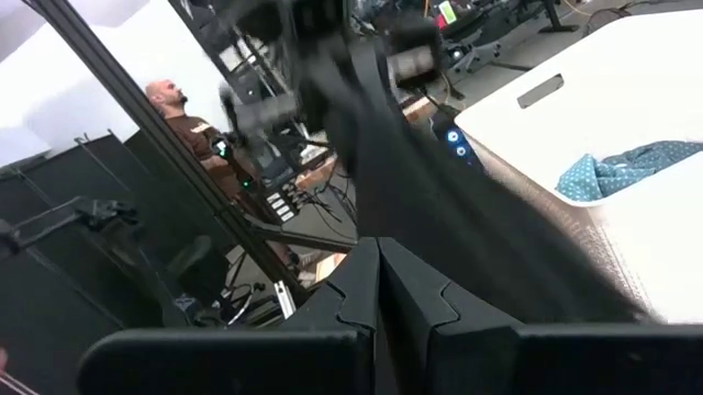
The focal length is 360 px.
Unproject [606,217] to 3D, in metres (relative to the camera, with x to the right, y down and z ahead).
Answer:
(0.205, 0.016, 0.282)

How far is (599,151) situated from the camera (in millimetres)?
619

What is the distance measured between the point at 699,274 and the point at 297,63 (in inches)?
15.36

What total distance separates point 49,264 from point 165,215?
0.901 meters

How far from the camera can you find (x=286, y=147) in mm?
1892

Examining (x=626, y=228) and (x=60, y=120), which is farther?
(x=60, y=120)

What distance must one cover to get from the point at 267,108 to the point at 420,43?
0.440 ft

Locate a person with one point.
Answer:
(176, 111)

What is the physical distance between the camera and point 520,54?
3.720 m

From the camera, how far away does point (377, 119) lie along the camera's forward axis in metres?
0.215

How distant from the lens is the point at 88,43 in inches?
22.33

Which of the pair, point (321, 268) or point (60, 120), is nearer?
point (321, 268)

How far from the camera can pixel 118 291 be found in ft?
7.861

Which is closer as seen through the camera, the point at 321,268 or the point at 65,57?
the point at 321,268

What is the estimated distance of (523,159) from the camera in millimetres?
623

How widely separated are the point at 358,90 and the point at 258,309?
2.632m

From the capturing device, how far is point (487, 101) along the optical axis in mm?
591

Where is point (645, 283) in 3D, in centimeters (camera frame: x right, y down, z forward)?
(26.5, 7.7, 31.6)
